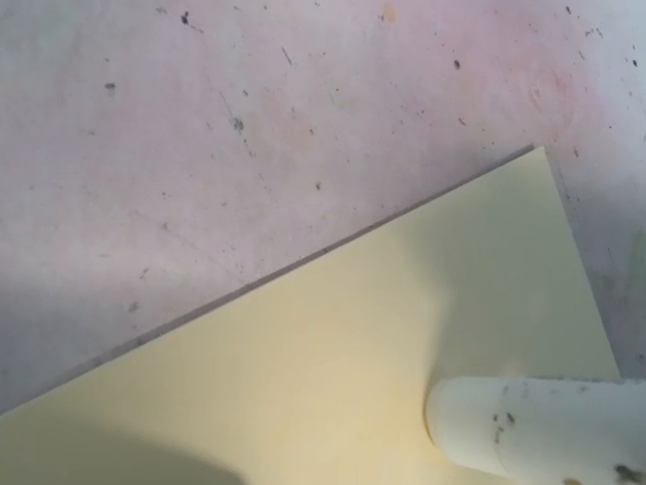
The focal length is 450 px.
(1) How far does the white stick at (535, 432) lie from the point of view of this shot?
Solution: Roughly 0.109 m.
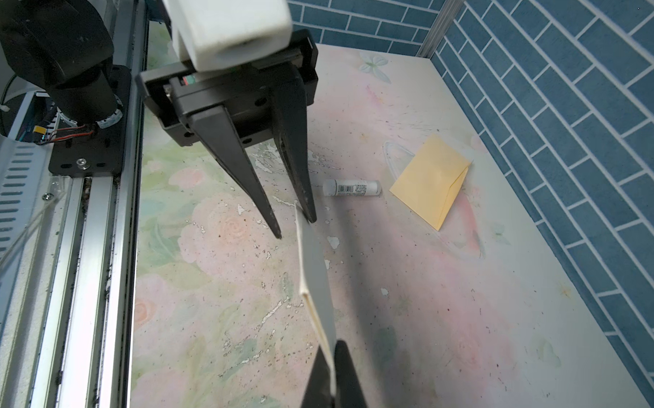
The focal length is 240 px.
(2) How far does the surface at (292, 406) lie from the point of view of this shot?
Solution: Roughly 0.261 m.
